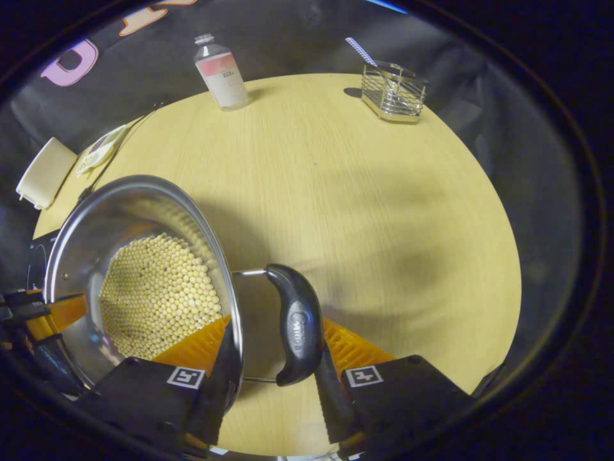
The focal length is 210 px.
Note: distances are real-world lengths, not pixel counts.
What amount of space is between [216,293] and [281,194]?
127mm

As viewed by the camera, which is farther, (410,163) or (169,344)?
(410,163)

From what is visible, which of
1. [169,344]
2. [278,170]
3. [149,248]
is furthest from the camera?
[278,170]

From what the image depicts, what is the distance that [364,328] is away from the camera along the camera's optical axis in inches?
5.90

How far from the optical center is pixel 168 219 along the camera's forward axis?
0.493 feet

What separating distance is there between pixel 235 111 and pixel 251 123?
0.075 m

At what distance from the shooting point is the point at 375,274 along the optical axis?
0.169 metres

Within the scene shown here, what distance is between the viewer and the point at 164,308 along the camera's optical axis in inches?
5.74

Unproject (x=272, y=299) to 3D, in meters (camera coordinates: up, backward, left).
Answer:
(-0.067, -0.162, 0.028)

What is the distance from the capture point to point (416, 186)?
210 mm

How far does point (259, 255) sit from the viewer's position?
0.587ft

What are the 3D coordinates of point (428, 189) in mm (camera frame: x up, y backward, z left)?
(54, -207, -145)

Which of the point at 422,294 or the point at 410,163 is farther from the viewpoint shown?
the point at 410,163

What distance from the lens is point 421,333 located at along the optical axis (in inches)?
5.64

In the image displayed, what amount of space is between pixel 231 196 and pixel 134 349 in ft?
0.736

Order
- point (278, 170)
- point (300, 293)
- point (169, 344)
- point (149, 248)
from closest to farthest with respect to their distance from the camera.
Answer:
point (300, 293)
point (169, 344)
point (149, 248)
point (278, 170)

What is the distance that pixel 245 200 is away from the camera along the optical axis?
20.5 cm

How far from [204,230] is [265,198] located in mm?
105

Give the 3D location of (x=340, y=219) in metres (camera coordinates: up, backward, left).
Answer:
(0.011, -0.193, -0.032)

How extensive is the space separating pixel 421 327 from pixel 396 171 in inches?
7.41

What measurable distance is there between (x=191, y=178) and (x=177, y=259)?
12.6cm

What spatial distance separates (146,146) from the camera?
27.1 cm

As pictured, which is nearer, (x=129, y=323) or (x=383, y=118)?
(x=129, y=323)
